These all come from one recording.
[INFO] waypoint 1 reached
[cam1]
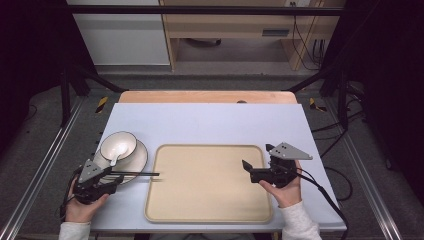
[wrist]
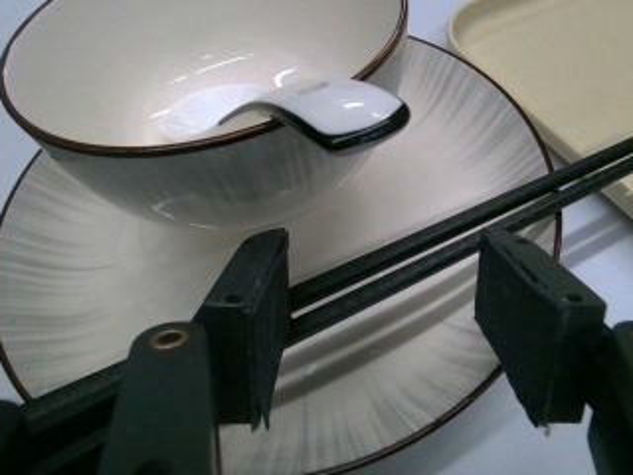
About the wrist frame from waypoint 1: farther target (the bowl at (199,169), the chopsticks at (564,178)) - the chopsticks
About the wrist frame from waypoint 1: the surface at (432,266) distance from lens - 9.6 cm
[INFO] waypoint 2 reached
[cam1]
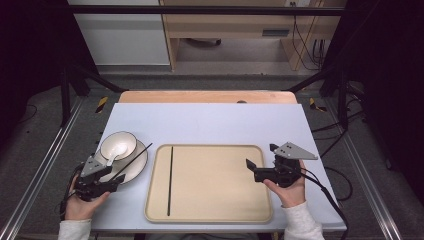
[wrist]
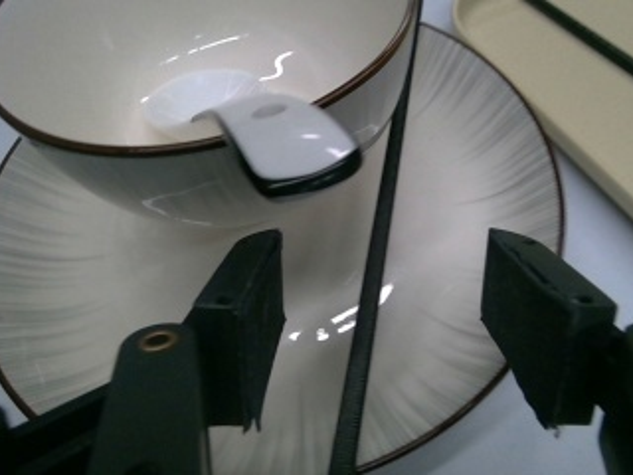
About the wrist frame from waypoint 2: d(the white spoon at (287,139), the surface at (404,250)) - 8.7 cm
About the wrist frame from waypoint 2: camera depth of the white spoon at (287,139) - 6.9 cm
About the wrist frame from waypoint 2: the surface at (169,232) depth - 16.1 cm
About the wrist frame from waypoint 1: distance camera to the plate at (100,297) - 15.1 cm
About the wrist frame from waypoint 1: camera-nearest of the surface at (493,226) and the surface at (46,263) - the surface at (493,226)
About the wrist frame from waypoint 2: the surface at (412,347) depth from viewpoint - 12.7 cm
